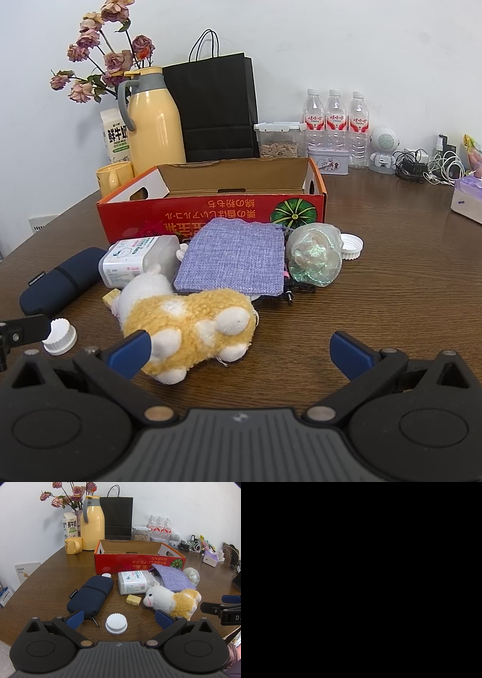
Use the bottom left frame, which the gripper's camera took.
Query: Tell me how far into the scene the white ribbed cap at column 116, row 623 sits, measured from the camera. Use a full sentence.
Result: Along the camera's viewing axis, the white ribbed cap at column 116, row 623 is 192 mm out.
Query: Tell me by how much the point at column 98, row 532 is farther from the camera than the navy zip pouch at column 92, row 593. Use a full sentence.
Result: Relative to the navy zip pouch at column 92, row 593, the point at column 98, row 532 is further back by 313 mm.
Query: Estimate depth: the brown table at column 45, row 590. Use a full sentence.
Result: The brown table at column 45, row 590 appears at a camera distance of 280 mm.
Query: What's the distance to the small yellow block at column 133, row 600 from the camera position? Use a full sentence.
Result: Along the camera's viewing axis, the small yellow block at column 133, row 600 is 249 mm out.
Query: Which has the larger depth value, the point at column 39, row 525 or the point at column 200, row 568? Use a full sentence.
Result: Of the point at column 39, row 525 and the point at column 200, row 568, the one sitting further away is the point at column 39, row 525.
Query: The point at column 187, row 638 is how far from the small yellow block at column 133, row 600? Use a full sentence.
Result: The actual distance between the small yellow block at column 133, row 600 and the point at column 187, row 638 is close to 194 mm.
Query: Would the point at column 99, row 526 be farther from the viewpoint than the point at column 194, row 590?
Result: yes
